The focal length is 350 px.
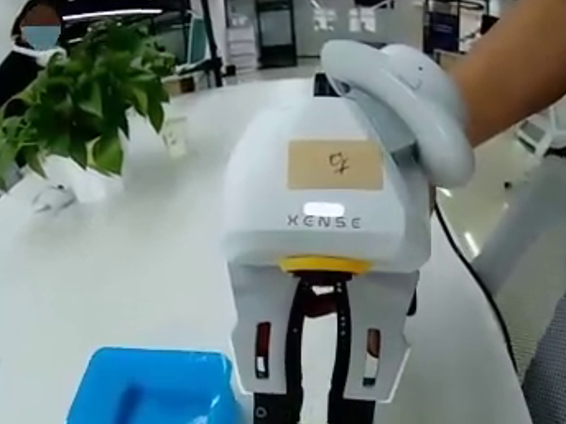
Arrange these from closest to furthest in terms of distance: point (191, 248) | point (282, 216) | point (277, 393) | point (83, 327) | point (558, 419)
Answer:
1. point (282, 216)
2. point (277, 393)
3. point (558, 419)
4. point (83, 327)
5. point (191, 248)

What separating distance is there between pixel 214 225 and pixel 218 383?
0.900ft

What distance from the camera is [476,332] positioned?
0.28m

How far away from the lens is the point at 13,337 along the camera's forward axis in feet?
1.08

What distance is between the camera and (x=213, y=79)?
1841mm

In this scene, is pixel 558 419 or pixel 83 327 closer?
pixel 558 419

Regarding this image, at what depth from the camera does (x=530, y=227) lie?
0.984 ft

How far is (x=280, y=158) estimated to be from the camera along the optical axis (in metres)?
0.10

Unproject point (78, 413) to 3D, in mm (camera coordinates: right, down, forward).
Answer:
(-157, 138, 193)

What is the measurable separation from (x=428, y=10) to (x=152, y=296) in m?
6.09

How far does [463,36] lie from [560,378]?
588.3 cm

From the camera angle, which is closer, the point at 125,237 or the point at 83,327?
the point at 83,327

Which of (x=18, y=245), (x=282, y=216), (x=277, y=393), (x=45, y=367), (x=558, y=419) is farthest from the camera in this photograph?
(x=18, y=245)

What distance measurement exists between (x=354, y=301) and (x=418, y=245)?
52 mm

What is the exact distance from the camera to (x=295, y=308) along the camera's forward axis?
0.15 meters

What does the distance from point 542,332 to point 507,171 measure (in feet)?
8.66

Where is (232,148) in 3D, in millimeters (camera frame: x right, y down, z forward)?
(-113, -145, 775)

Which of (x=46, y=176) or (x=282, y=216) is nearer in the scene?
(x=282, y=216)

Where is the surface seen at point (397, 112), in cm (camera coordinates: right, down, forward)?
(3.4, -3.2, 10.0)

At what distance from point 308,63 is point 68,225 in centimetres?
621.0

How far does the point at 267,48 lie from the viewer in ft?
19.95

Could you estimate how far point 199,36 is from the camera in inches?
63.10

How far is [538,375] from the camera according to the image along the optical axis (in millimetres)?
244
